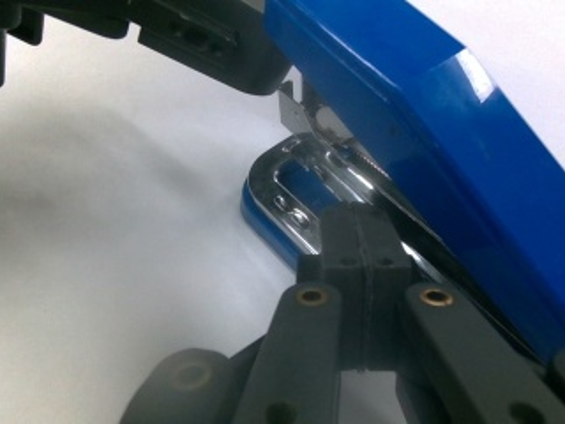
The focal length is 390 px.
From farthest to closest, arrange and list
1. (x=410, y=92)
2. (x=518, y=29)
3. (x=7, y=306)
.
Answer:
(x=518, y=29) → (x=7, y=306) → (x=410, y=92)

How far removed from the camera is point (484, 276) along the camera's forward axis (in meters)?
0.071

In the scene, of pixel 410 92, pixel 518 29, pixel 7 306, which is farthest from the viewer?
pixel 518 29

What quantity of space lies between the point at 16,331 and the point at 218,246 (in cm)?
6.3

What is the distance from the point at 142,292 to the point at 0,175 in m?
0.086

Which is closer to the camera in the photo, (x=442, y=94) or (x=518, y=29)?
(x=442, y=94)

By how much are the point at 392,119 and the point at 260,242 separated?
0.075 metres

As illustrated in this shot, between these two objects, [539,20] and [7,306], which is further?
[539,20]

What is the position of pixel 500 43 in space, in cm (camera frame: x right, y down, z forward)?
(11.2, -8.7, 18.7)

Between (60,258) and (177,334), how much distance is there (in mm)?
52

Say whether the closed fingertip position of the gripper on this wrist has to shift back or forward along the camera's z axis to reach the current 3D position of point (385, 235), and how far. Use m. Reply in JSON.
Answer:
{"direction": "back", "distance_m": 0.033}

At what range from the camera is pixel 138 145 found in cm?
16.4

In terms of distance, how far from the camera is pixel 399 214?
0.100 m

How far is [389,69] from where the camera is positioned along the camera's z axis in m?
0.064

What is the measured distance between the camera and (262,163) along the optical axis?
130mm

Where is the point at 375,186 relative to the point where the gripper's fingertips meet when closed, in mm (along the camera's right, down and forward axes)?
(7, -13, -7)

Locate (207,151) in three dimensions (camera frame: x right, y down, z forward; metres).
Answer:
(-0.030, -0.025, 0.159)

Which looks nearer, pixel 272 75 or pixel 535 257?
pixel 535 257

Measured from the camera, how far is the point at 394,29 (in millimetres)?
68

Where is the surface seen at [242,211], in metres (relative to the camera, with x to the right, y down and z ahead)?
(-0.013, 0.000, 0.136)

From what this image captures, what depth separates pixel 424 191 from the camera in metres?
0.070

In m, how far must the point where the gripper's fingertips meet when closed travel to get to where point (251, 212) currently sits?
0.035

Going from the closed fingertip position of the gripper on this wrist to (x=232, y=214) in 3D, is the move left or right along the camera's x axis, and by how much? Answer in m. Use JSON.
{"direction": "left", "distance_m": 0.036}

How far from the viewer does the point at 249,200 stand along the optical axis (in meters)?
0.129

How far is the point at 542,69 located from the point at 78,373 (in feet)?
0.729

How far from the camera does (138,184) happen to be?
0.152m

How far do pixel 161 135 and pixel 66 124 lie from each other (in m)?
0.046
